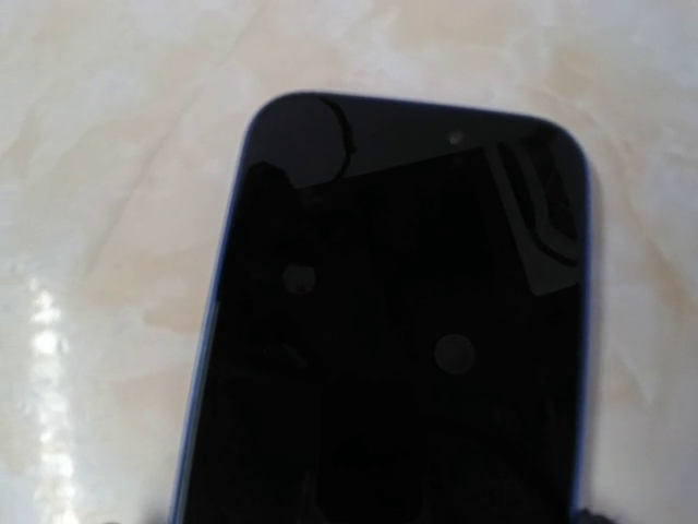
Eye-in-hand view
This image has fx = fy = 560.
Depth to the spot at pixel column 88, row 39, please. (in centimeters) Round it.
It's 13 centimeters away.

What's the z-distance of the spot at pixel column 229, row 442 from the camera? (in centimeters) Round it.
10 centimeters.

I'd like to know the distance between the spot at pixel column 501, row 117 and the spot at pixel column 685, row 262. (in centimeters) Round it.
5 centimeters or so.

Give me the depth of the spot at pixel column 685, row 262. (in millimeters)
I'd say 112 millimeters.

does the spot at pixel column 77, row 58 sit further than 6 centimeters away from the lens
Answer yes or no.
yes

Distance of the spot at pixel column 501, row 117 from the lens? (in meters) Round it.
0.11 meters or so.

